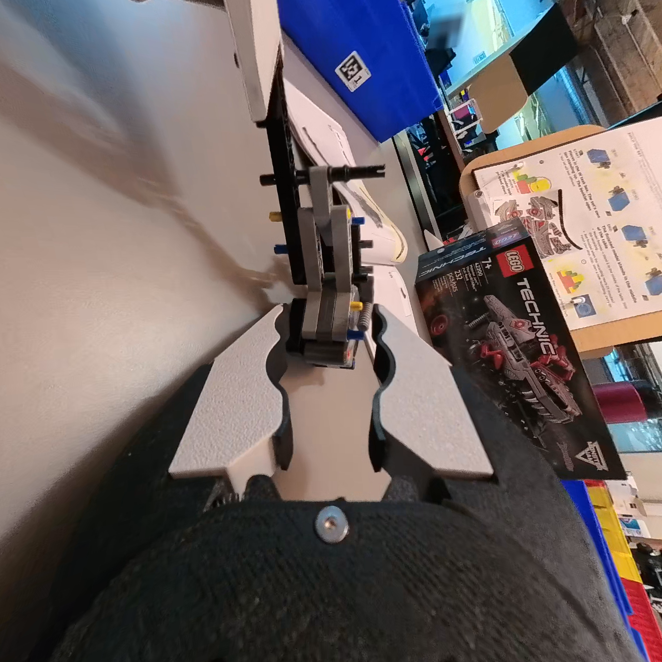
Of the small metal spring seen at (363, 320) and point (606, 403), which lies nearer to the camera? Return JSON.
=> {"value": "small metal spring seen at (363, 320)"}
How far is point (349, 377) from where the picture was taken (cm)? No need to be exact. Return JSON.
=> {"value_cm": 20}
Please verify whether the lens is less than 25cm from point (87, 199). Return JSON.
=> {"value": true}
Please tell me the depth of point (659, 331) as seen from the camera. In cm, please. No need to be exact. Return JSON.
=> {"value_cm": 38}
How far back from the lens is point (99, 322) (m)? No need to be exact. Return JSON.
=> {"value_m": 0.10}
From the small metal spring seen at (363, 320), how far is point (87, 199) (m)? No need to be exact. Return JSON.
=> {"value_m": 0.12}
